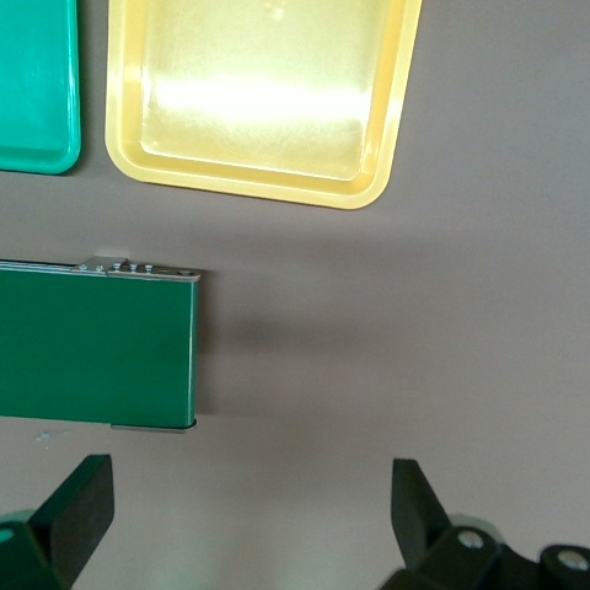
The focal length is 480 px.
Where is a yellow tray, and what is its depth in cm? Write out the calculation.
Pixel: (269, 98)
Edges: (107, 96), (400, 105)
Span in the image = √((400 - 107)² + (105 - 96)²) = 293 px
Actual span ≈ 26.5 cm
Distance from the camera = focal length × actual span / span in the image = 480 × 26.5 / 293 = 43.4 cm
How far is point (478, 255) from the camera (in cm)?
49.7
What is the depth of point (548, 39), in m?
0.44
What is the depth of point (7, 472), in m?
0.57
